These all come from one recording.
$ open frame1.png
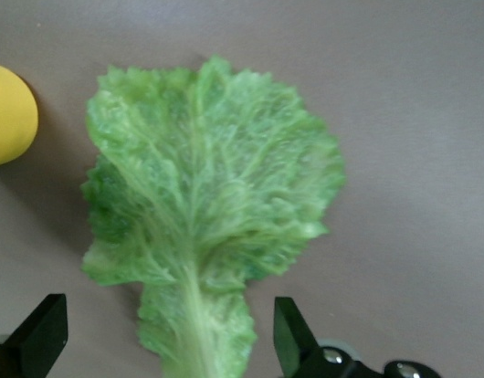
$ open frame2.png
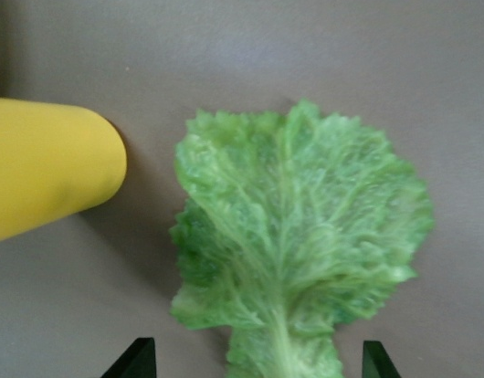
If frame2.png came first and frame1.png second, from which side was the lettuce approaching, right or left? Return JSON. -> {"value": "right"}
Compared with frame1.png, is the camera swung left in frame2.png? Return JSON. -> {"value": "yes"}
